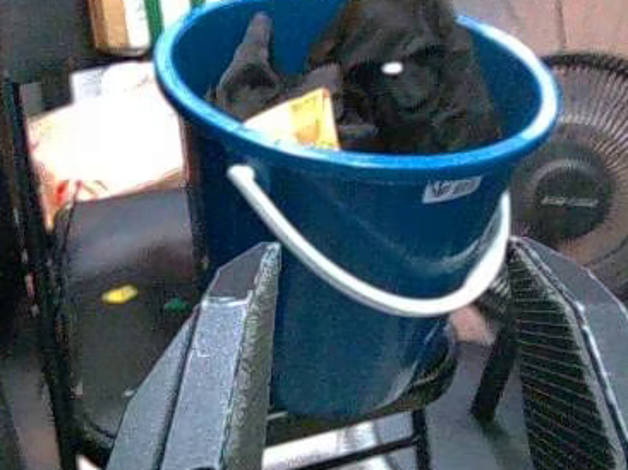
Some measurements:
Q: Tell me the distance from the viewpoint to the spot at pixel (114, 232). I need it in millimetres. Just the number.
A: 787
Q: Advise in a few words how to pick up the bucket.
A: Lift it by the white handle, keeping it upright.
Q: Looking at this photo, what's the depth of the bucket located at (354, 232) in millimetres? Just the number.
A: 448
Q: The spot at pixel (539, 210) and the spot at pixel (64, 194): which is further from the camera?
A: spot at pixel (64, 194)
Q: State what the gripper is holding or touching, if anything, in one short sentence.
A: The gripper doesn't appear to be holding anything; its open fingers are on either side of the view in front of a blue bucket.
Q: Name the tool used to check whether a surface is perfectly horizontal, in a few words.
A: A spirit level.
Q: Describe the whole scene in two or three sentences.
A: A blue bucket with a white handle sits on a black chair, holding dark fabric and a small yellow-orange item. A black fan stands behind it on the right, and some pale and reddish packaging or papers are on the left. Two dark gripper fingers reach in from the bottom of the view.
